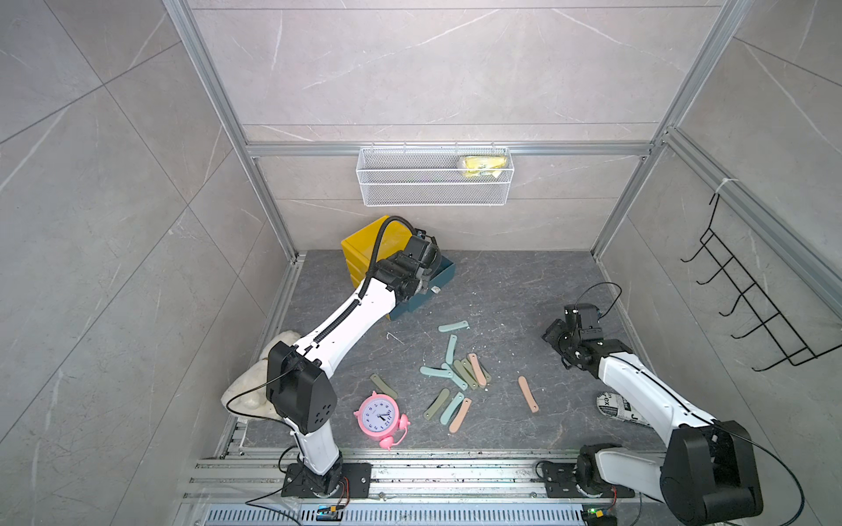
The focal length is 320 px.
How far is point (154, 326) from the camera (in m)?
0.662
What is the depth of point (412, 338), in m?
0.999
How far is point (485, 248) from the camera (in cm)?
124.8
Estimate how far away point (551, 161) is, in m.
0.990
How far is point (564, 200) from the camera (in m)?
1.091
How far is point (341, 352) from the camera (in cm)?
50.2
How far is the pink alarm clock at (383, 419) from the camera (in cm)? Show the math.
Real span ≈ 14.3 cm
Edges: (363, 399), (403, 439)
Span in pixels = sqrt((403 - 363)^2 + (439 - 399)^2) = 57 px
Distance = focal length * real span / span in pixels = 320 * 14.3 / 57 = 80.3 cm
